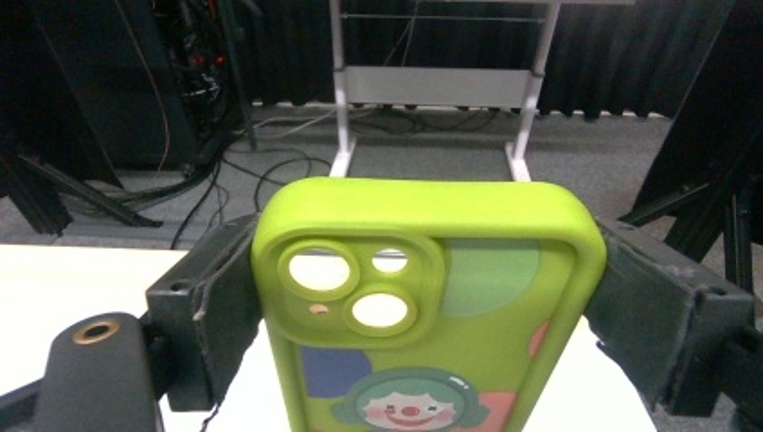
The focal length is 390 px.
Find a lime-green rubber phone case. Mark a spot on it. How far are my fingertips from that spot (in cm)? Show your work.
Where the fingertips would meet: pixel (411, 238), depth ≈ 11.2 cm
Lime-green rubber phone case: pixel (427, 278), depth ≈ 7.9 cm
Forward = object depth - fingertip depth = 7.9 - 11.2 = -3.3 cm
Right of the fingertips ≈ 0.1 cm
Down from the fingertips ≈ 0.6 cm
Distance = √(forward² + right² + down²) = √((-3.3)² + 0.1² + 0.6²) = 3.4 cm
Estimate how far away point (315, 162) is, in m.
1.748
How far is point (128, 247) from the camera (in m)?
1.335
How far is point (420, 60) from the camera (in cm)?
185.8
